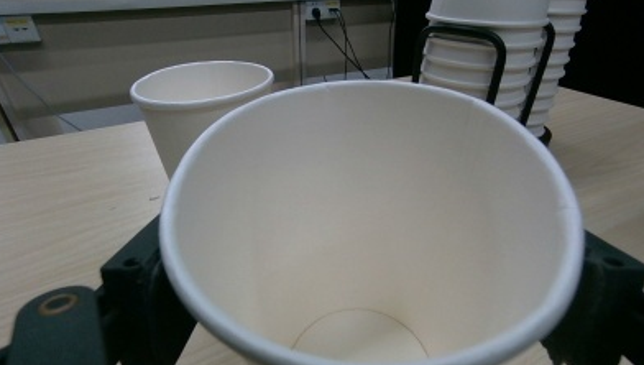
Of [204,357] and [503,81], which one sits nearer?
[204,357]

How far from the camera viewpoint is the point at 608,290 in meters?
0.062

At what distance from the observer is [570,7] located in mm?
304

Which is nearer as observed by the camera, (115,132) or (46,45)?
(115,132)

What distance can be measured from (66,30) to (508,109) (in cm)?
154.5

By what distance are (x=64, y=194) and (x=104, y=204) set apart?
0.151 feet

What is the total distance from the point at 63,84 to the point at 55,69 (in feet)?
0.188

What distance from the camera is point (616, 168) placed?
33.9 cm

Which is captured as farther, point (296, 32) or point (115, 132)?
point (296, 32)

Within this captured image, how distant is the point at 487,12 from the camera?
0.246 metres

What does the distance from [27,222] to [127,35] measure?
1.354 metres

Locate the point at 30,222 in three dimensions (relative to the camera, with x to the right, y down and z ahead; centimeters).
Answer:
(-22.9, 3.2, 27.7)

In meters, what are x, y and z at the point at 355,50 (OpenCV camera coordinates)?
(0.169, -0.666, 1.803)

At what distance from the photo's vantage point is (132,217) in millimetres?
282

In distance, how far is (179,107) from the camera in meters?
0.189

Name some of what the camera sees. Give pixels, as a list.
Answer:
- cup (368, 229)

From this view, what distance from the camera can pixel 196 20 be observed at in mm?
1456

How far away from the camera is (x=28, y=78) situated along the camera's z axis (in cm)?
130.0
